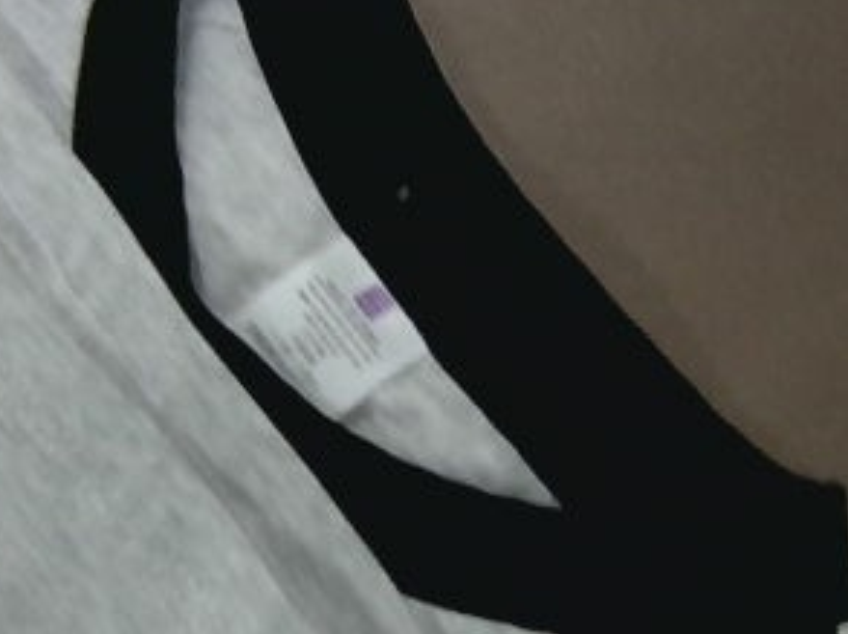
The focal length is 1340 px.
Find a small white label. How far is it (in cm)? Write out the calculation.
Location: (328, 325)
Opposite edges: (284, 273), (372, 391)
Size in pixels = √((372 − 284)² + (391 − 273)²) = 147 px
Physical size ≈ 2.6 cm
Depth = focal length × physical size / size in pixels = 1340 × 2.6 / 147 = 23.7 cm
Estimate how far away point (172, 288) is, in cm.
23.2
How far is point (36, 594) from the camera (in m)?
0.223
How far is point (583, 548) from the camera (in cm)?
21.5
